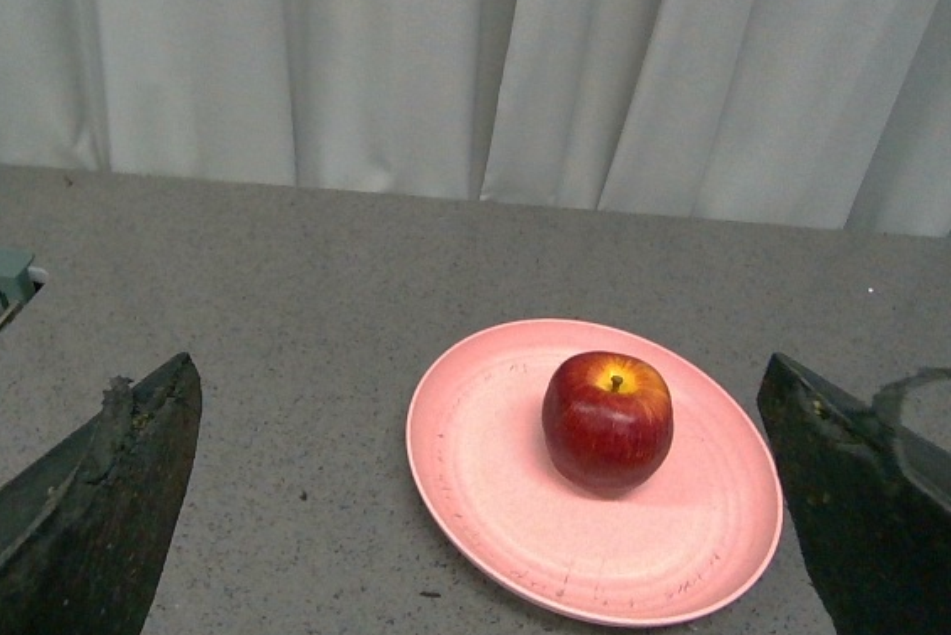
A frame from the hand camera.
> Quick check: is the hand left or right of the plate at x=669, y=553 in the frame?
left
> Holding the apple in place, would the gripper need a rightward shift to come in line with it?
yes
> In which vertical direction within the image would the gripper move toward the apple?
down
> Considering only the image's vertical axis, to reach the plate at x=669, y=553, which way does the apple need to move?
down
